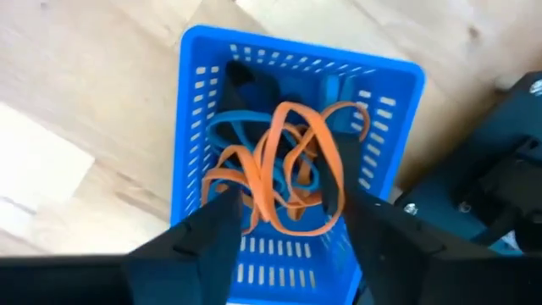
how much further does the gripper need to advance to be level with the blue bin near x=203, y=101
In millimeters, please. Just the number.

55

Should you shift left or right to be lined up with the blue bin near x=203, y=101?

left

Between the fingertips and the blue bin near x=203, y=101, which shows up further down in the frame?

the fingertips

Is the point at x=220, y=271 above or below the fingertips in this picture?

below

